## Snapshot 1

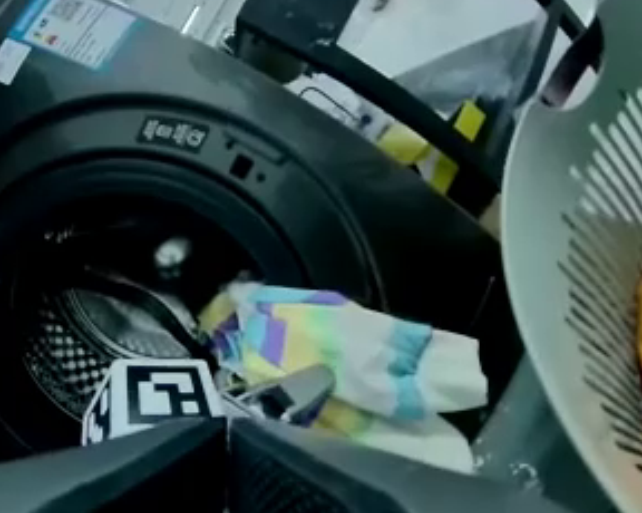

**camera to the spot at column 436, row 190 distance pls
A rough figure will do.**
35 cm

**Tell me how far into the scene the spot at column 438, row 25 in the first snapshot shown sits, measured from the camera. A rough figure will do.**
209 cm

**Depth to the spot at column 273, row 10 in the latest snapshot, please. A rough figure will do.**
42 cm

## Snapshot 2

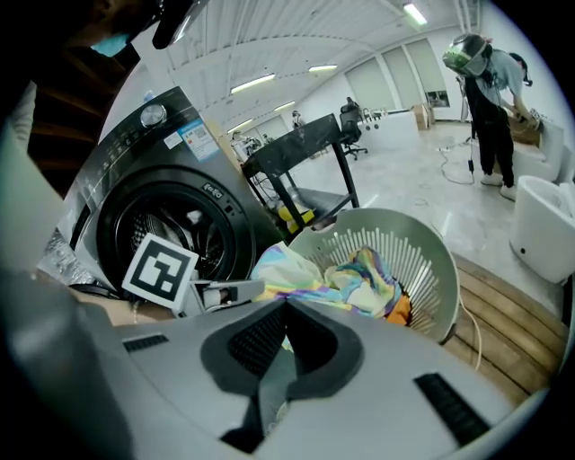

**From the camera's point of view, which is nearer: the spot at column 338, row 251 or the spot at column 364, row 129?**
the spot at column 338, row 251

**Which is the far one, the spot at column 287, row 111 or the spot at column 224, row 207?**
the spot at column 287, row 111

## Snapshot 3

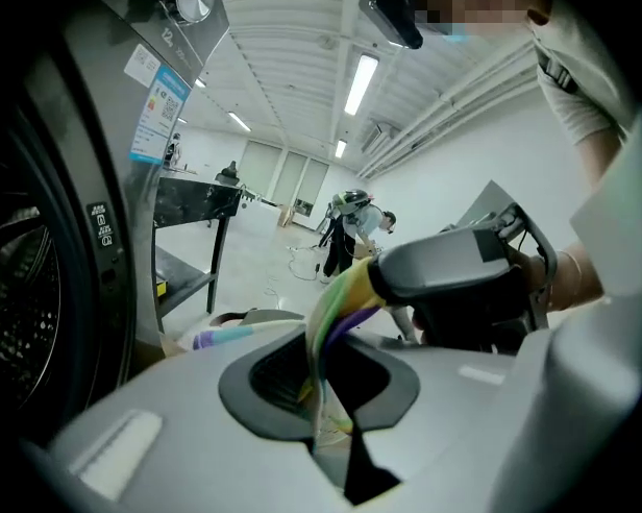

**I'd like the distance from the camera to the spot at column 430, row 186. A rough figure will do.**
178 cm

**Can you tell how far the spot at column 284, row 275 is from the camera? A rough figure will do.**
197 cm

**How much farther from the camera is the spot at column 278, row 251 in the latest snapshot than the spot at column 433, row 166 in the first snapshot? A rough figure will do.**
199 cm

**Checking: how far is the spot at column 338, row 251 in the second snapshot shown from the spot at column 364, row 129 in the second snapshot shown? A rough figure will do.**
309 cm

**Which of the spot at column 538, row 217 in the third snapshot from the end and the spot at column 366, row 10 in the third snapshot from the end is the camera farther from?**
the spot at column 366, row 10 in the third snapshot from the end

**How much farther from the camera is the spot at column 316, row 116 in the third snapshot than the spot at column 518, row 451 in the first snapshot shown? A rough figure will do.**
232 cm

